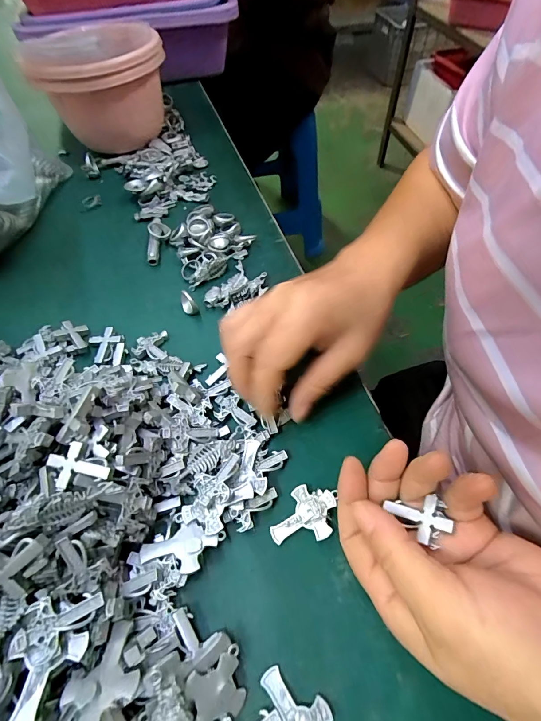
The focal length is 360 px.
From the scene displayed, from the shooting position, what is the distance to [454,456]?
280mm

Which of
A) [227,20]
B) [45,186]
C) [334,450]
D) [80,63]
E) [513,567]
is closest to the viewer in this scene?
[513,567]

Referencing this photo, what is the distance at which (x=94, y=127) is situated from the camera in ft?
1.34

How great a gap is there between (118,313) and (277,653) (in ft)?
0.89

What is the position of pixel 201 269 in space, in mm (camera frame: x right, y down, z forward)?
(-62, -82, 317)

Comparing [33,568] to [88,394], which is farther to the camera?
[88,394]

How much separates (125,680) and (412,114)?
1.69 metres

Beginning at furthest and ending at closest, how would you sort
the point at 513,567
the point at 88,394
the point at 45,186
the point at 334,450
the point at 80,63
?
1. the point at 45,186
2. the point at 80,63
3. the point at 334,450
4. the point at 88,394
5. the point at 513,567

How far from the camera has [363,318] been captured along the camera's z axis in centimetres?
21.4

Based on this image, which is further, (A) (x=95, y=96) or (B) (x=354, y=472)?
(A) (x=95, y=96)

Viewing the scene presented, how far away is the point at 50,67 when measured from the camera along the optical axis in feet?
1.12

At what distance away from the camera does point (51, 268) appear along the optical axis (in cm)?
34.5

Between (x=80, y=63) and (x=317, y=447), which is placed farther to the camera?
(x=80, y=63)

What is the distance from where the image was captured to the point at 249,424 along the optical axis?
25.0cm

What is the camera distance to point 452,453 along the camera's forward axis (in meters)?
0.28

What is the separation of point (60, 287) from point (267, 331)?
0.23 meters

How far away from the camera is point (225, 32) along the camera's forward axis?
0.49 meters

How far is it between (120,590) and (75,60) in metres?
0.45

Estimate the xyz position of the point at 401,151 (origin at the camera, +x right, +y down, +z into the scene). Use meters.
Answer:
(0.606, -0.964, 1.590)

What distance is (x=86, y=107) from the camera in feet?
1.26

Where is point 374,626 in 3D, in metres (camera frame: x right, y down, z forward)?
(0.057, 0.145, 0.197)

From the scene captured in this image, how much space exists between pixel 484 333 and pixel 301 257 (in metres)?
1.19

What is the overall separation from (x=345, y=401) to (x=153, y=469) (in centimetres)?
13.9
